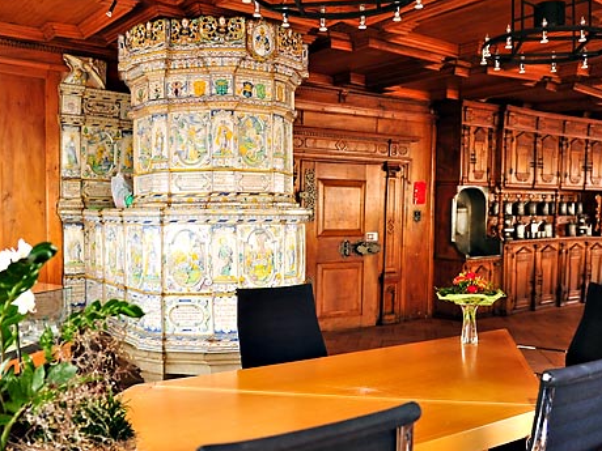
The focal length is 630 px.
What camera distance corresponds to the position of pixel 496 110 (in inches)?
351

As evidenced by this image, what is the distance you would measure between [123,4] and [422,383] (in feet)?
12.8

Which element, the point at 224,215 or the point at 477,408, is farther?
the point at 224,215

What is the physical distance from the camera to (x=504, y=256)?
345 inches

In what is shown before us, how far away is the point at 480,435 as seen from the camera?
200 cm

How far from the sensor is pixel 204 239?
17.6ft

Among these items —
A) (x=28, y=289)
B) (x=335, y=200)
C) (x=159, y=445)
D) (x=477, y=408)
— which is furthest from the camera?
(x=335, y=200)

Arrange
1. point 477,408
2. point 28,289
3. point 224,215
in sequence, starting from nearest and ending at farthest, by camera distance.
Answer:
point 28,289
point 477,408
point 224,215

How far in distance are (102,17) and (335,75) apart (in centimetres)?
288

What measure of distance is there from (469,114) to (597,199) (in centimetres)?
381

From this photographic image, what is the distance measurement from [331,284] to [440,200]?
7.04ft

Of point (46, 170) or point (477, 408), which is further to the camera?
point (46, 170)

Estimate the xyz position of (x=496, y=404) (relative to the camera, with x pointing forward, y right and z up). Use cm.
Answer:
(222, 70, -64)

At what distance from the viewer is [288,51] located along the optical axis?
5.67 m

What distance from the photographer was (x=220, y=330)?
5.42 metres

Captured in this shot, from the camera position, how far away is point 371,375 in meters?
2.61

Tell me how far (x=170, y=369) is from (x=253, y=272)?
109 centimetres

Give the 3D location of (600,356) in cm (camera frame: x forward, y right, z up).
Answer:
(288, 138, -60)

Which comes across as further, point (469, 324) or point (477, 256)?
point (477, 256)

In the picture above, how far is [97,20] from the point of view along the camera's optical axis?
5543 millimetres

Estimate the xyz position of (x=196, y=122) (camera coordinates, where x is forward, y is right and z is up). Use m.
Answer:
(5.47, -0.89, 0.89)

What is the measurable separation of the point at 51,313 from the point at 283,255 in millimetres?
2032

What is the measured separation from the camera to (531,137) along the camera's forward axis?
374 inches
